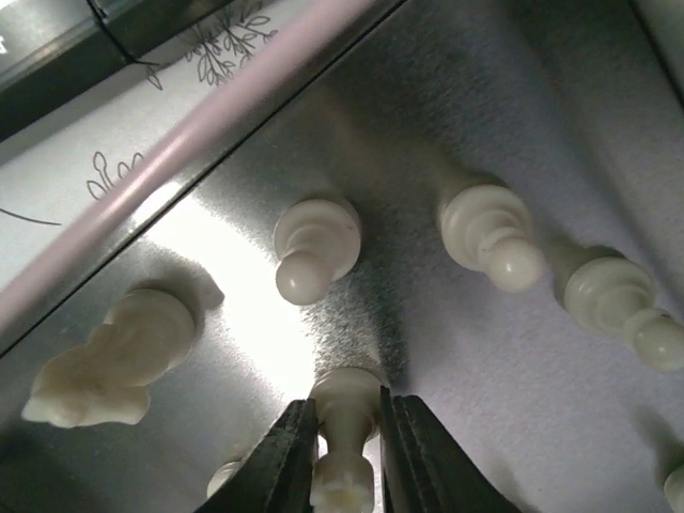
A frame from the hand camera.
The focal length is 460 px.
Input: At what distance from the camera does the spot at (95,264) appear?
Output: 0.094 metres
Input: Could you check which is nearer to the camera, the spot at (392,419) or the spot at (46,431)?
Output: the spot at (392,419)
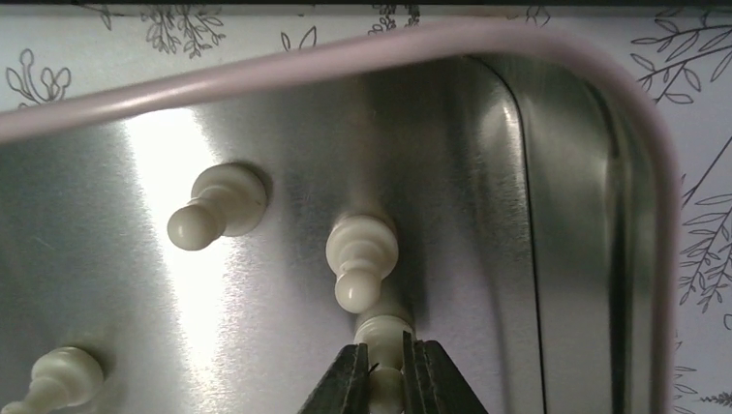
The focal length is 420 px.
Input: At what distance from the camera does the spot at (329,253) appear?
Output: 0.091 metres
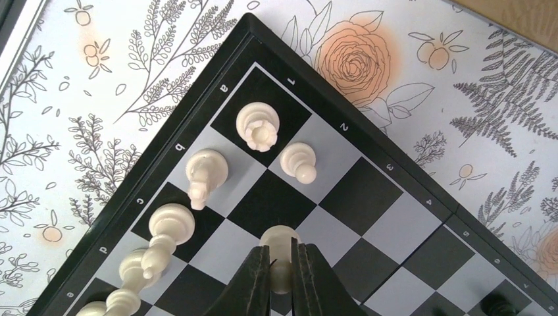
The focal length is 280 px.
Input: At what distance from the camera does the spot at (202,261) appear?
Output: 0.140 metres
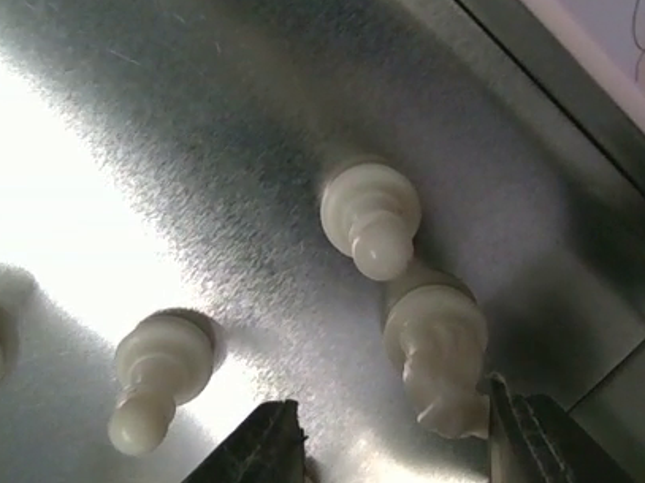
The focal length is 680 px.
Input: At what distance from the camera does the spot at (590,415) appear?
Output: 0.125 metres
